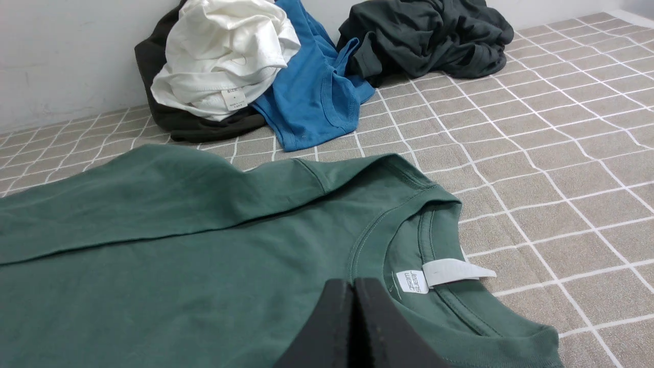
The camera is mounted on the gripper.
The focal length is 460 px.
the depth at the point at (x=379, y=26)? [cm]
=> 62.3
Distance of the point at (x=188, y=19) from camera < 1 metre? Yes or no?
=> yes
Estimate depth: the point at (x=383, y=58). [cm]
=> 63.5
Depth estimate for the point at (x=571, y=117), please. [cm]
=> 48.6
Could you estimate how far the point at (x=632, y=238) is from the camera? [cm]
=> 33.2
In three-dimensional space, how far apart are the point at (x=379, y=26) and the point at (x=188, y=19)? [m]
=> 0.247
